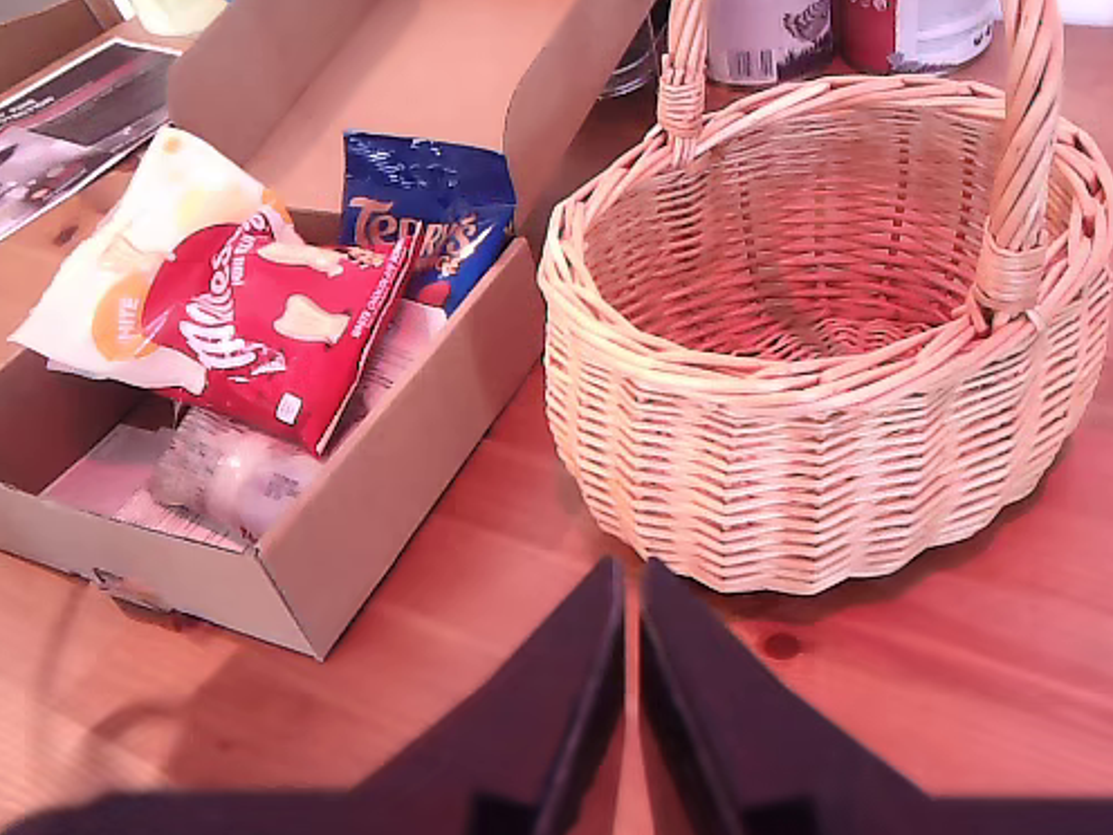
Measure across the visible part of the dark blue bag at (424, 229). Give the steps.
Physical span ~ 7.6 cm
Endpoints: (418, 299), (432, 142)
Span in pixels = sqrt((432 - 418)**2 + (299 - 142)**2) = 158 px
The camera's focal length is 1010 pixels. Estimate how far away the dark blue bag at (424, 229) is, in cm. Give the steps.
Depth = focal length * physical span / span in pixels = 1010 * 7.6 / 158 = 48.6 cm
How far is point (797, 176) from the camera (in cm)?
45.3
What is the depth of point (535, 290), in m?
0.497
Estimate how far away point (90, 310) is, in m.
0.447
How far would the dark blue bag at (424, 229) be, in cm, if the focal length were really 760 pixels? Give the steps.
Depth = focal length * physical span / span in pixels = 760 * 7.6 / 158 = 36.6 cm
